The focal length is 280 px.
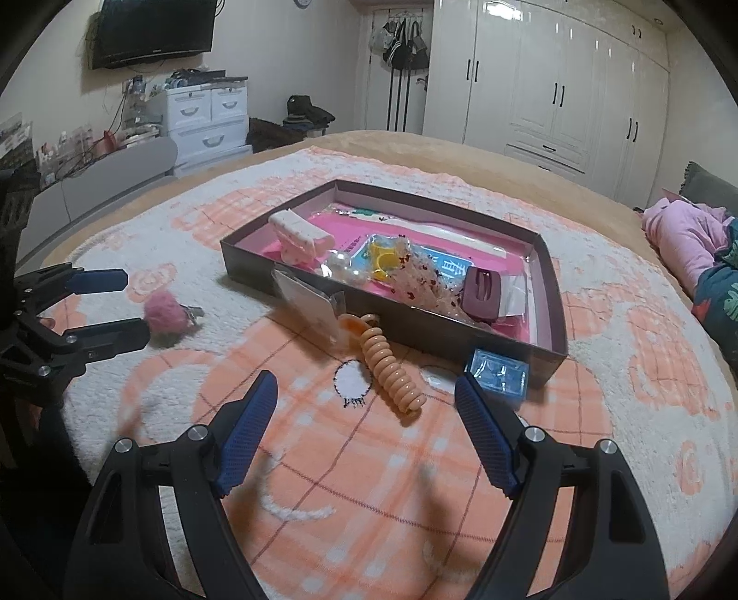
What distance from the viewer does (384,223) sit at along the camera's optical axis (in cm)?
36.4

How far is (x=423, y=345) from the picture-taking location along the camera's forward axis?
0.651 feet

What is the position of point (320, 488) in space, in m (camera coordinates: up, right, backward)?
(-0.092, -0.023, -0.118)

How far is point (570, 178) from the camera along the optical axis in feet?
6.20

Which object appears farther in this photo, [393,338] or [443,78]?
[443,78]

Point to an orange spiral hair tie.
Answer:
(392, 374)

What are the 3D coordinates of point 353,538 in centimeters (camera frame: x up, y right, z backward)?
(-10.9, -0.6, -9.9)

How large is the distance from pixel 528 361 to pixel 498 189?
1.955 feet

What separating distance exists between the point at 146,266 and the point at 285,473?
0.922 feet

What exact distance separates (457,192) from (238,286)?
44.0 cm

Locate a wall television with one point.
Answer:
(152, 33)

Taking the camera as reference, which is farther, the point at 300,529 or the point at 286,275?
the point at 286,275

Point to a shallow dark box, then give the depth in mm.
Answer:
[249, 258], 225 mm

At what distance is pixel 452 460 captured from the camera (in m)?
0.14

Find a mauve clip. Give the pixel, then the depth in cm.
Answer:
(482, 288), 22.6 cm

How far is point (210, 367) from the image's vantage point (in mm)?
169

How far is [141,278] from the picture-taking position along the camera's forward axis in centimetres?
23.5

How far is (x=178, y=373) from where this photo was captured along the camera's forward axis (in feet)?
0.52

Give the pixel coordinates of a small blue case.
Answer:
(500,376)

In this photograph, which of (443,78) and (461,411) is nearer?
(461,411)

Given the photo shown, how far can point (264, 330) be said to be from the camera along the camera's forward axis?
0.20 metres

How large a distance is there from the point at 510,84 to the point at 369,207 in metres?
2.50

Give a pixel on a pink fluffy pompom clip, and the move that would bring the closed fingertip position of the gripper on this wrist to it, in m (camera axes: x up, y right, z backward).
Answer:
[164,311], offset (0.031, -0.150, -0.041)
